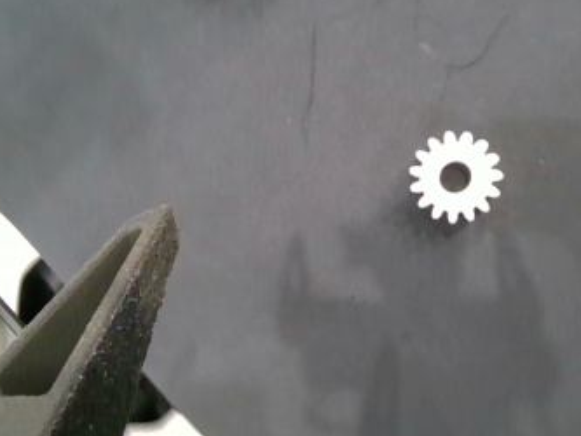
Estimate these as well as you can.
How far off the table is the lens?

around 29.0 centimeters

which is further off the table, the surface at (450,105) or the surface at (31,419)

the surface at (31,419)

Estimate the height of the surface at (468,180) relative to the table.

around 1.7 centimeters

